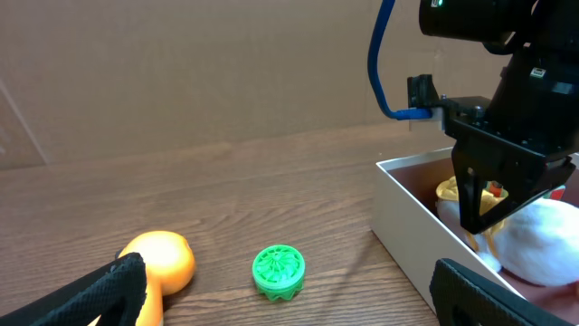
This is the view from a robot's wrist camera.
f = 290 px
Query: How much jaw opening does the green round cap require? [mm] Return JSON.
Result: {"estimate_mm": 48}
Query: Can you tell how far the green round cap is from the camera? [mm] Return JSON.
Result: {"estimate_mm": 285}
